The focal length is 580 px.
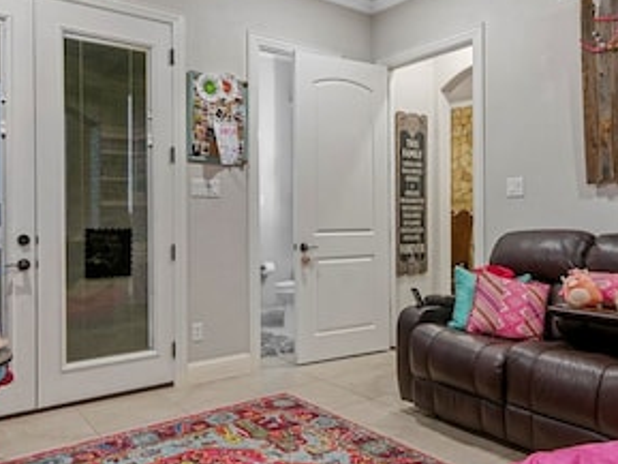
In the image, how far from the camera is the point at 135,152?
3.67m

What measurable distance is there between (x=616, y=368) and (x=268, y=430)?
1.64 metres

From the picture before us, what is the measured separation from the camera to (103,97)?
11.7 ft

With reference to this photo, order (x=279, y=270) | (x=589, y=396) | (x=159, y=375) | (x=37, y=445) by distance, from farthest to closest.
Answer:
(x=279, y=270), (x=159, y=375), (x=37, y=445), (x=589, y=396)

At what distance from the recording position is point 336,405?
339 centimetres

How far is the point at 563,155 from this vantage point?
137 inches

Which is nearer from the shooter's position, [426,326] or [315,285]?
[426,326]

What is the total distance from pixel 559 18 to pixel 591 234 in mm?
1344

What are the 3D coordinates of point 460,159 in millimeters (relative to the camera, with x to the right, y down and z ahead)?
(1489, -716, 5634)

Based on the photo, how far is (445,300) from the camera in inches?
130

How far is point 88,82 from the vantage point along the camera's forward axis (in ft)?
11.5

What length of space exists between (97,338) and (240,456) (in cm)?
137

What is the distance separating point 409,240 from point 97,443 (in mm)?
3156

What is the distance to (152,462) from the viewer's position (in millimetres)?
2609

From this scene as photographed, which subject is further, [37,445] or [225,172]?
[225,172]

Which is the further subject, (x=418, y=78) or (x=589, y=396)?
(x=418, y=78)

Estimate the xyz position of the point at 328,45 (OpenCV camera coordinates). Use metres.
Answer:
(0.16, -1.48, 4.58)

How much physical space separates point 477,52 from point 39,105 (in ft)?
9.25

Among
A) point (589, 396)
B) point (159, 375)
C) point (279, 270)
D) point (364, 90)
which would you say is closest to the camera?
point (589, 396)

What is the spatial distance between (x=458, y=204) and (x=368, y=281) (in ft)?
5.09

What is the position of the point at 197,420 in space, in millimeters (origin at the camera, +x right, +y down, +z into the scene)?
(-592, 1004, 3134)

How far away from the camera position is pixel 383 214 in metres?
4.77

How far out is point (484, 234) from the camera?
3909 mm
